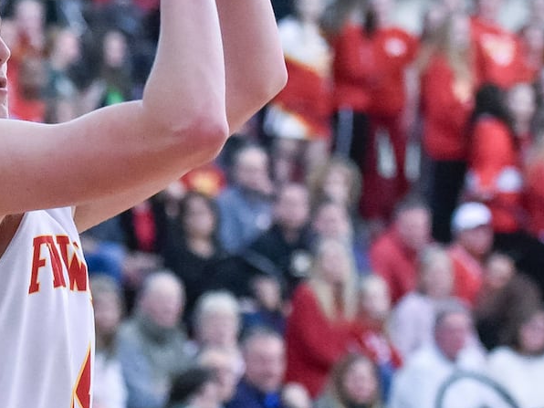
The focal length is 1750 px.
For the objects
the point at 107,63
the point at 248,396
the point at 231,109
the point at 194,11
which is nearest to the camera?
the point at 194,11

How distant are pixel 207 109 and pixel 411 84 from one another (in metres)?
10.6

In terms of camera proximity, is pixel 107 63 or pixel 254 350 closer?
pixel 254 350

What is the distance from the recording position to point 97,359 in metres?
8.71

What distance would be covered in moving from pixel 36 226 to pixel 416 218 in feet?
27.7

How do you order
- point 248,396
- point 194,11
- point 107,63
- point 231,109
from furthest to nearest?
point 107,63 > point 248,396 > point 231,109 > point 194,11

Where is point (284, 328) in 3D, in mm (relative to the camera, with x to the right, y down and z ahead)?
(72, 712, 10125)

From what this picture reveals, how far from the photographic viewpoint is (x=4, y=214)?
2.71 meters

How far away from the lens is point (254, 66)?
10.5 ft

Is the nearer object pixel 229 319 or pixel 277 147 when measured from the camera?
pixel 229 319

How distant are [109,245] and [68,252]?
23.2 feet

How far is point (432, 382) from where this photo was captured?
32.0 feet

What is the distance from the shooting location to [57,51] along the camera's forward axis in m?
11.2

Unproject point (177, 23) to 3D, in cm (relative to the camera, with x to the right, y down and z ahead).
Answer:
(-14, -27, 264)

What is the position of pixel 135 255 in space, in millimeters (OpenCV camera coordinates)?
(-817, 305, 10560)

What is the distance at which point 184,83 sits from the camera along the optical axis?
8.49 ft

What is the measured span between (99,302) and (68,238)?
5.79 m

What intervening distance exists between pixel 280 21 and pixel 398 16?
6.79 meters

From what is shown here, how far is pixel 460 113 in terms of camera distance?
12807 millimetres

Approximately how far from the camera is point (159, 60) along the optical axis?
2.62 meters

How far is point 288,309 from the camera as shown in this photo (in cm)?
1044

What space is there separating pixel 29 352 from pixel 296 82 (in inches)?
387
